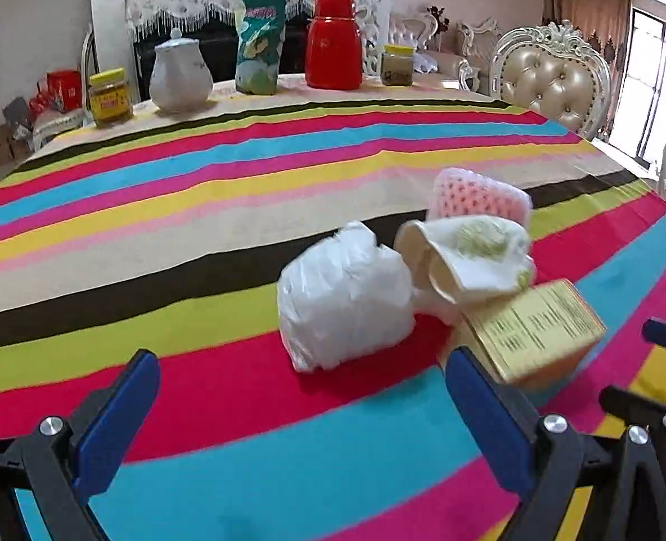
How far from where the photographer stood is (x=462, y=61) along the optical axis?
2.722 metres

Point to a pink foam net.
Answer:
[480,198]

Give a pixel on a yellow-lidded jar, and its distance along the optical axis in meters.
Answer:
[109, 98], 0.510 meters

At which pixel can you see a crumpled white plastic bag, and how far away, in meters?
(345,305), 0.174 meters

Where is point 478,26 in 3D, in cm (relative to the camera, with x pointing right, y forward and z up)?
(192.4, 330.7, 303.0)

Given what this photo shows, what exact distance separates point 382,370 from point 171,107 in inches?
23.88

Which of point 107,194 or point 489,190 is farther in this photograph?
point 107,194

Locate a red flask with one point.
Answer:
(334, 43)

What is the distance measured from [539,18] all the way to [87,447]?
636.9 centimetres

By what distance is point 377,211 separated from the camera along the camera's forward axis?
0.335m

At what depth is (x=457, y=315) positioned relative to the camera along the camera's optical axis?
181 millimetres

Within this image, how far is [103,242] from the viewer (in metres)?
0.274

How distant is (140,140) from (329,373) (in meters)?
0.482

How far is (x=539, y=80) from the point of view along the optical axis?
3.315 feet

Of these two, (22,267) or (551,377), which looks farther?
(22,267)

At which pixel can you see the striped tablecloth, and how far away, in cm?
[193,223], 30.2 cm

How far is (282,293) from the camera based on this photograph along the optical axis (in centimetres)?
19.2

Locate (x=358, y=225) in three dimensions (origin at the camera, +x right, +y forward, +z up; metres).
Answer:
(0.014, 0.198, 0.026)

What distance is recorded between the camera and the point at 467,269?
172 millimetres

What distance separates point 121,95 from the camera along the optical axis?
52.5 cm

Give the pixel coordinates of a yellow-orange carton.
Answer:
[536, 333]

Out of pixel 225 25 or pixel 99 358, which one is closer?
pixel 99 358

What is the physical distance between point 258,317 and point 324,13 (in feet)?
2.379
